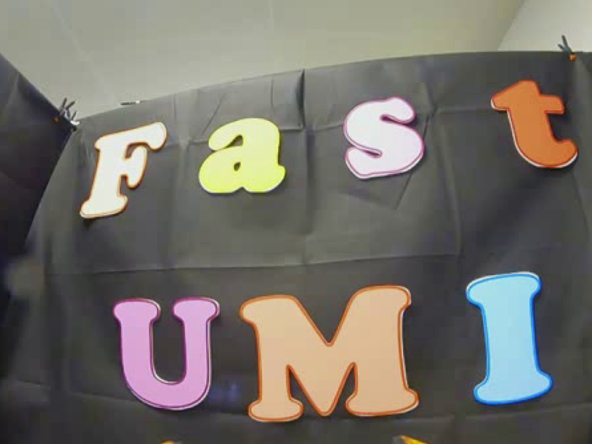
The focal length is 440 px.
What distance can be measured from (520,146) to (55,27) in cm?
245.6

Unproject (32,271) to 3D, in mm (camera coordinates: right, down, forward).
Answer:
(-791, 144, 1143)

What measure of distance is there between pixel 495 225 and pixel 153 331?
836mm

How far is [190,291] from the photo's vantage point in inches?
39.31

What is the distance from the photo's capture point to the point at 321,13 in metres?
2.29

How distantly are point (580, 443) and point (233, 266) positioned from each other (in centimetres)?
89.8

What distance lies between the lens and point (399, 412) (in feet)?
2.56

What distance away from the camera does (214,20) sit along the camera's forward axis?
225.4 cm

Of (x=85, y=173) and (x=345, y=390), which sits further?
(x=85, y=173)

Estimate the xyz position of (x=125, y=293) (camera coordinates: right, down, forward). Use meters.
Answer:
(-0.431, 0.194, 1.037)

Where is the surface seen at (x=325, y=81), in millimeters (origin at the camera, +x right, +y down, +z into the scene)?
(86, -459, 1198)

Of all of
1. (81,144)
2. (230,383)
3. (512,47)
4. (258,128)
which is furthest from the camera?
(512,47)

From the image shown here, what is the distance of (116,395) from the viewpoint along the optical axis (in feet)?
3.04

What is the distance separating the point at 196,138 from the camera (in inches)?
47.45

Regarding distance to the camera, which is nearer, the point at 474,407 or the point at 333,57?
the point at 474,407

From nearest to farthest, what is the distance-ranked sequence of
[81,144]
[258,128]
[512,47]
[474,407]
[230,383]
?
[474,407] → [230,383] → [258,128] → [81,144] → [512,47]

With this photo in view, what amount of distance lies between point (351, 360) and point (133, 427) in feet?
1.83

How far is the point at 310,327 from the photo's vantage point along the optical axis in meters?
0.90

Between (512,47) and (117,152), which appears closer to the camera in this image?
(117,152)

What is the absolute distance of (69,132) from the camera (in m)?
1.39

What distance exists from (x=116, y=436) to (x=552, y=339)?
1033 mm

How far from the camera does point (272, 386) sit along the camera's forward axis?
862mm

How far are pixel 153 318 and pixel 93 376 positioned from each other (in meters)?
0.25
